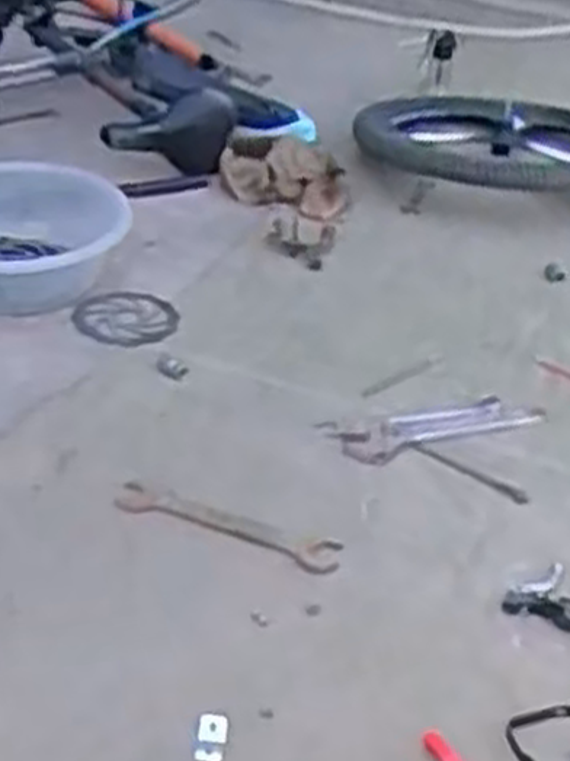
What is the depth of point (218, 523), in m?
1.29
